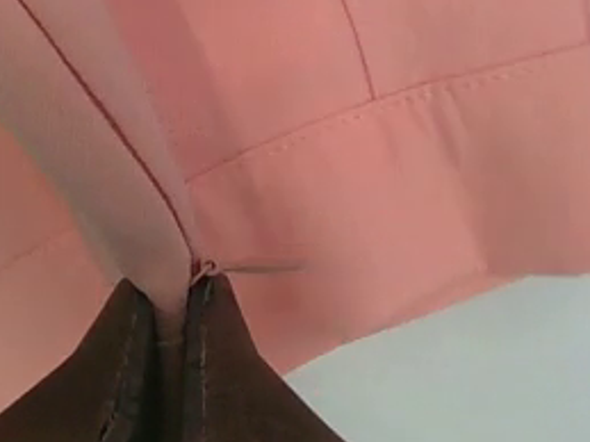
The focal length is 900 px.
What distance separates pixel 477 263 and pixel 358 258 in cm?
3.3

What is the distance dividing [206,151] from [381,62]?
0.04m

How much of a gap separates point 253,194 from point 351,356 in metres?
0.05

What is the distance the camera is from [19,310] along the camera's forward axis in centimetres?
19.7

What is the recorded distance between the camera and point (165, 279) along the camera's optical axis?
0.446 ft

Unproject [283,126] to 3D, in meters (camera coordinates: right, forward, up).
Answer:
(-0.003, 0.195, 0.021)

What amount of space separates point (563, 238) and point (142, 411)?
0.517 feet

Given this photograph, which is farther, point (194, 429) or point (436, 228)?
point (436, 228)

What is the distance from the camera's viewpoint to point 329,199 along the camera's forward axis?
0.20 meters

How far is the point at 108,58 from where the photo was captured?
0.446ft

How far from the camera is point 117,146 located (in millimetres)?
136

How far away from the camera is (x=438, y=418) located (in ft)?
0.78

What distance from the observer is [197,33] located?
0.615ft

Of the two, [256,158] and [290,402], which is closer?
[290,402]

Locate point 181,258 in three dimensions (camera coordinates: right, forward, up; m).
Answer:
(-0.019, 0.143, -0.006)

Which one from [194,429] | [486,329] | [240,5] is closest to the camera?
[194,429]

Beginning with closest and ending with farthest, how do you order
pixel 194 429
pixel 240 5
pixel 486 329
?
pixel 194 429, pixel 240 5, pixel 486 329

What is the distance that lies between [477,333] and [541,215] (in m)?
0.04

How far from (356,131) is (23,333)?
8.8cm

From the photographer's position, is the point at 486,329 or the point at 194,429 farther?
the point at 486,329

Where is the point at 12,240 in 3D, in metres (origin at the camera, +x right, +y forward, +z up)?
(-0.062, 0.190, -0.004)

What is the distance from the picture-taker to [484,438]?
24.4 centimetres

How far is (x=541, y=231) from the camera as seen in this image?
223 millimetres
